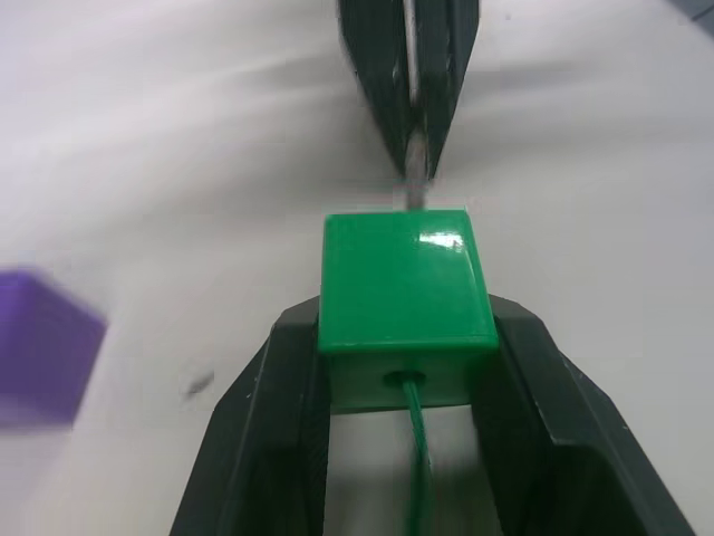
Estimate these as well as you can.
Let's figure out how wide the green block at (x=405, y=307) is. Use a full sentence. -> The green block at (x=405, y=307) measures 2.8 cm across.
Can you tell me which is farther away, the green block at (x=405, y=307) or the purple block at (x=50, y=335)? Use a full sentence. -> Between the green block at (x=405, y=307) and the purple block at (x=50, y=335), the more distant from the lens is the purple block.
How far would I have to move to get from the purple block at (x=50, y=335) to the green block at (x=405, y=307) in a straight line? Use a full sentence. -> A string stretched from the purple block at (x=50, y=335) to the green block at (x=405, y=307) would measure 8.6 cm.
